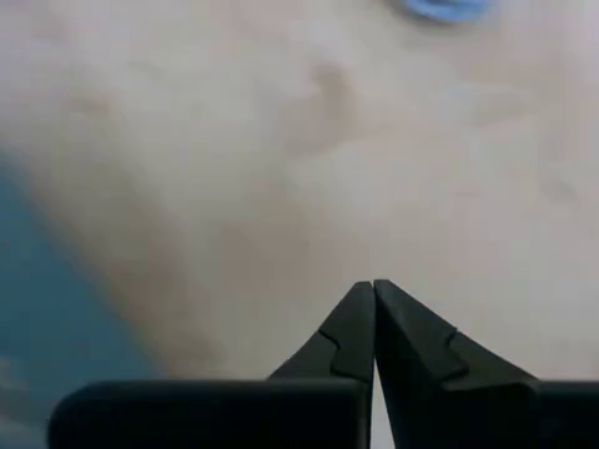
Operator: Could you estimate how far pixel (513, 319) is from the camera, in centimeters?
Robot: About 16.7 centimeters
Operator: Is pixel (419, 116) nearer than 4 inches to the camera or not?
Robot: No
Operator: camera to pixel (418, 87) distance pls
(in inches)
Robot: About 5.9 inches
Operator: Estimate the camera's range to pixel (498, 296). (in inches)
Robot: About 6.5 inches
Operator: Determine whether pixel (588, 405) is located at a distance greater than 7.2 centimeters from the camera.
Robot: No
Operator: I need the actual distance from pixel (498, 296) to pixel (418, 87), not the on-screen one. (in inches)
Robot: About 3.6 inches
